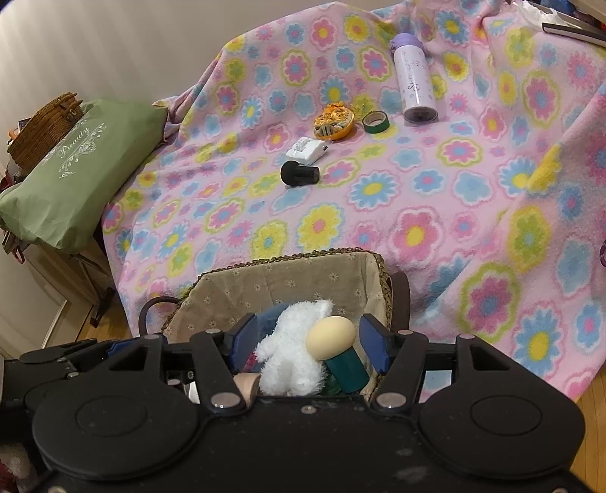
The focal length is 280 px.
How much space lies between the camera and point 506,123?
0.291m

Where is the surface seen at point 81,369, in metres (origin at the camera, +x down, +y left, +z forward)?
(0.080, 0.154, 0.131)

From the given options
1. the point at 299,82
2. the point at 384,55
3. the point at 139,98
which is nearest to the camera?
the point at 384,55

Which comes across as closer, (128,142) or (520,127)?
(520,127)

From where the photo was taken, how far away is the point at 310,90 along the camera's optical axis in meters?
0.509

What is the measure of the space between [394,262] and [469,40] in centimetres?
42.2

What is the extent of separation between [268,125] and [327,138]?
157mm

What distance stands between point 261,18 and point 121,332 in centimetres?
154.0

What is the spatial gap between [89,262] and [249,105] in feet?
3.613

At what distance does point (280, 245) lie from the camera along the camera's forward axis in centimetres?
33.3

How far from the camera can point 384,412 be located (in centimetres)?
5.2

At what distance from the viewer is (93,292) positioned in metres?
1.383

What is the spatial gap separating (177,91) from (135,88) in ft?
0.510

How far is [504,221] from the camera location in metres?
0.208

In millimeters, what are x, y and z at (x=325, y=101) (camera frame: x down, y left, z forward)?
(-299, -30, 512)

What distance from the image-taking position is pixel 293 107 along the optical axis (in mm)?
531

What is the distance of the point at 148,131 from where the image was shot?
588 millimetres

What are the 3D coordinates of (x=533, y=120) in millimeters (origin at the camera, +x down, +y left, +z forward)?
(-151, -260, 225)

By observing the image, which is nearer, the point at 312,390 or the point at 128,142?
the point at 312,390

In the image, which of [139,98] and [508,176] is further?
[139,98]

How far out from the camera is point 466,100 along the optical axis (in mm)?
376

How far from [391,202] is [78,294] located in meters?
2.013

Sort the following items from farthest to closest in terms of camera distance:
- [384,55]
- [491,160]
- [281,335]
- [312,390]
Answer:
[384,55] → [491,160] → [281,335] → [312,390]
